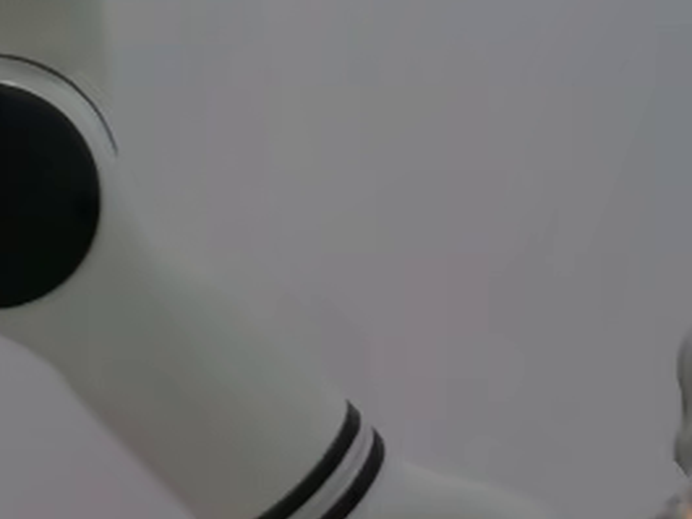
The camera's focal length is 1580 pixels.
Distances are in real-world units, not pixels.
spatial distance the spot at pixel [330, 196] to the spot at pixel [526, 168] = 9 cm
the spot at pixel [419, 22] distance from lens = 72 cm
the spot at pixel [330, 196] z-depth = 72 cm
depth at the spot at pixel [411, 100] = 71 cm
